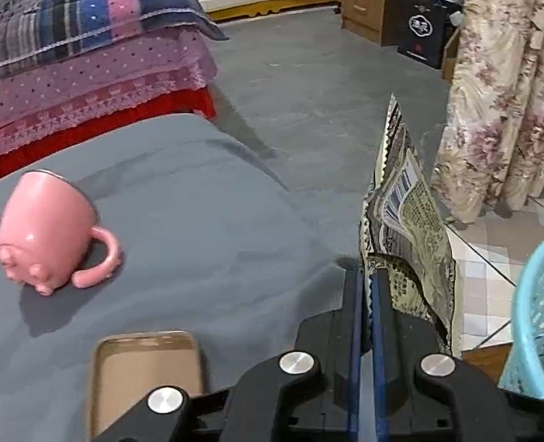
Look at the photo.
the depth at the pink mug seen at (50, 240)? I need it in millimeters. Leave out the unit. 278
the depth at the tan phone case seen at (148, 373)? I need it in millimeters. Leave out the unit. 245
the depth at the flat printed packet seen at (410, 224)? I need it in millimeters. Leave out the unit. 139
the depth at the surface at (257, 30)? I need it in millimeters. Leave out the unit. 2232
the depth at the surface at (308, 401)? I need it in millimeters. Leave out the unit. 76
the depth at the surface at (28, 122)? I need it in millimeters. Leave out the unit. 1015
